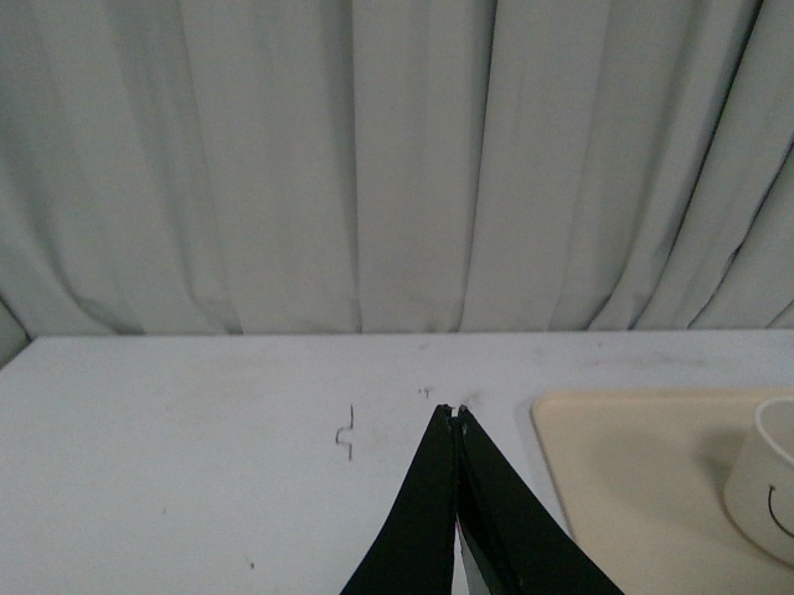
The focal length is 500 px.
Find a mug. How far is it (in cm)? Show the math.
Location: (768, 481)
Edge pixels: (759, 404), (759, 548)
Size in the image = 548 − 404 = 144 px
Physical size ≈ 10.2 cm
Depth = focal length × physical size / size in the image = 500 × 10.2 / 144 = 35.4 cm
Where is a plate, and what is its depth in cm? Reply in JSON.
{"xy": [620, 476], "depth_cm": 41.8}
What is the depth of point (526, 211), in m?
0.496
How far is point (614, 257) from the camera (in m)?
0.549
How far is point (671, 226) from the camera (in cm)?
52.6
